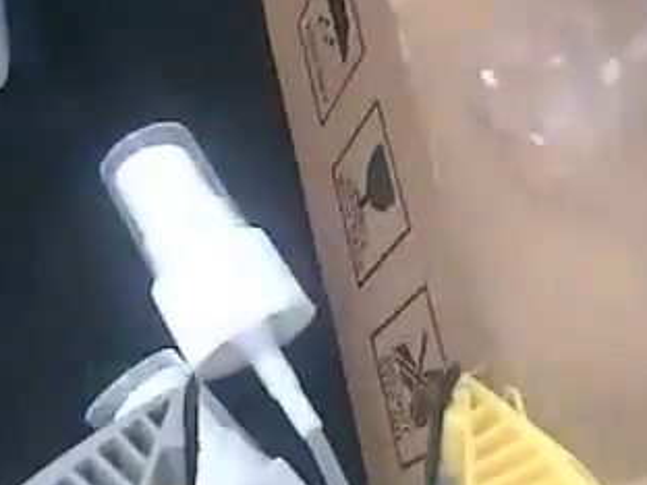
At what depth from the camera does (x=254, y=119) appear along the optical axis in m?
0.203

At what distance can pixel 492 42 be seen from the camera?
0.234 m

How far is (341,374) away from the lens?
0.181 m

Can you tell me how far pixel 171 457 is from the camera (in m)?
0.114

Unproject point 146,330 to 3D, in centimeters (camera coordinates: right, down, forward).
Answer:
(-3.3, 1.6, 17.3)

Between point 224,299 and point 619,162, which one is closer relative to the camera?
point 224,299

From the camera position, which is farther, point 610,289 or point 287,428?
point 610,289

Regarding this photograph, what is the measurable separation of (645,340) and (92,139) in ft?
0.414

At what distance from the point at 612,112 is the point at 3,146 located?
0.144m

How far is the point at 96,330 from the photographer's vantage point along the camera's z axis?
0.171 m

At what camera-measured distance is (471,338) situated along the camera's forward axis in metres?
0.133

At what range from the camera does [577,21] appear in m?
0.245

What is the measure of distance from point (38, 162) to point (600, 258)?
0.407 feet

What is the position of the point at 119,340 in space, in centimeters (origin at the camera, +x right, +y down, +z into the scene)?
(-3.7, 1.8, 17.1)

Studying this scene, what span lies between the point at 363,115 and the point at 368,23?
0.015 meters

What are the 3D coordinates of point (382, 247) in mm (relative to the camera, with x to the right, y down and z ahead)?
(10, 1, 163)

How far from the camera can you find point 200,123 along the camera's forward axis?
0.198 metres

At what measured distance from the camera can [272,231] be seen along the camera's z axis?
19.2 cm

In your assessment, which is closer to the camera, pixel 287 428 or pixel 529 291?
pixel 287 428

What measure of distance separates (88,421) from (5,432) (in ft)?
0.045

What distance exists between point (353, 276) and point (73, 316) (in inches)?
2.04
